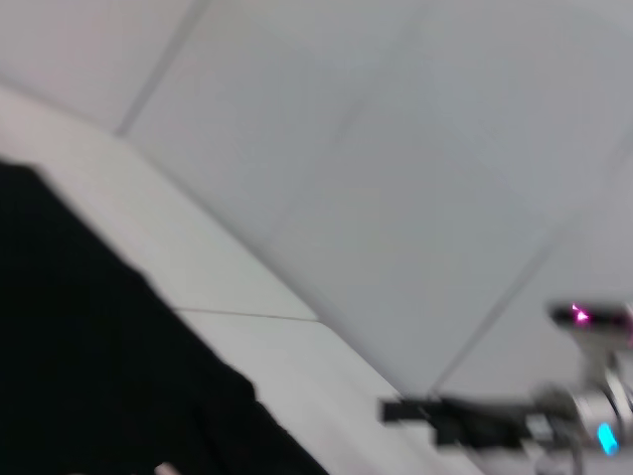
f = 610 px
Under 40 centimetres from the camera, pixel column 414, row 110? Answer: nope
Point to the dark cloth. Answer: column 85, row 377
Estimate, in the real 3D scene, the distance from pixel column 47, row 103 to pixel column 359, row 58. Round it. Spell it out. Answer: fifty-five centimetres
